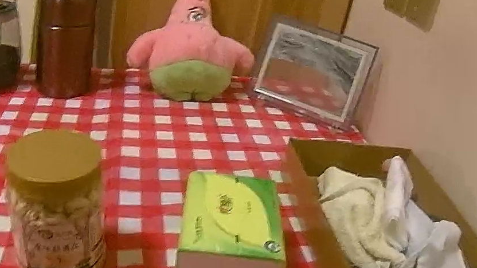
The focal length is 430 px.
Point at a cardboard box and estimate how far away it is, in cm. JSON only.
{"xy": [232, 244], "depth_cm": 37.7}
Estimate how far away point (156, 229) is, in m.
0.50
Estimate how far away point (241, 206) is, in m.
0.42
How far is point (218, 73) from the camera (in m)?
0.77
